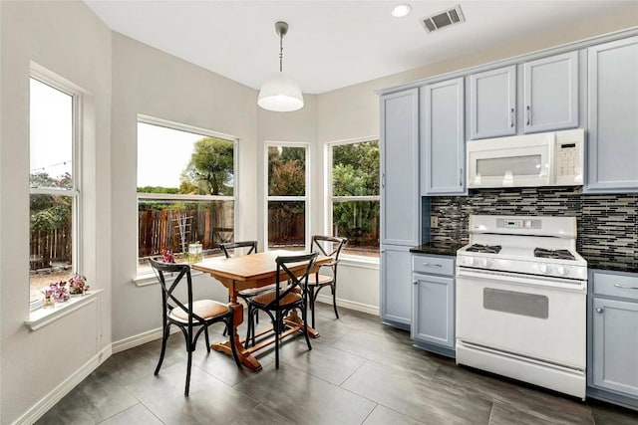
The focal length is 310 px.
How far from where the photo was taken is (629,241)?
94.8 inches

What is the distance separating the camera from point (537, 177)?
2473 millimetres

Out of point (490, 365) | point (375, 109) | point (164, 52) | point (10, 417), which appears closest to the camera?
point (10, 417)

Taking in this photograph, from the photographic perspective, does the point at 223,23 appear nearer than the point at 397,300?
Yes

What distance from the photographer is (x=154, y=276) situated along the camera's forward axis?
3102 mm

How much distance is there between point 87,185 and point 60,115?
548 millimetres

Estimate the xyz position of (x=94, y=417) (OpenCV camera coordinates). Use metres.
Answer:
(-1.40, 1.28, 1.94)

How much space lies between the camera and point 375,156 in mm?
3934

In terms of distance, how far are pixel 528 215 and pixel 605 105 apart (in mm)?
978

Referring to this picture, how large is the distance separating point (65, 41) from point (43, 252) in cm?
151

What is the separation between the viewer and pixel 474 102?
2.78m

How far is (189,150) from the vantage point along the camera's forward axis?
353cm

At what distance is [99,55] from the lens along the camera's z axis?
259 centimetres

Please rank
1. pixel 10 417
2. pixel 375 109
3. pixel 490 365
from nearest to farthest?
1. pixel 10 417
2. pixel 490 365
3. pixel 375 109

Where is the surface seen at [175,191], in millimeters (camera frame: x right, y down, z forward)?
(-1550, -227, 3387)

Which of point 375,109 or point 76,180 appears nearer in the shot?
point 76,180

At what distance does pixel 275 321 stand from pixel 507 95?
2735mm

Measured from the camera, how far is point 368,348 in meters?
2.88

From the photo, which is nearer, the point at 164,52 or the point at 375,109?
the point at 164,52

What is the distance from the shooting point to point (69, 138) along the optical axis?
247cm

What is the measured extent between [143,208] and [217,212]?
2.86 ft

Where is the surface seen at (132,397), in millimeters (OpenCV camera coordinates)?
(-1276, 1266, 2135)

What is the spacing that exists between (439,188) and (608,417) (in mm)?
1955
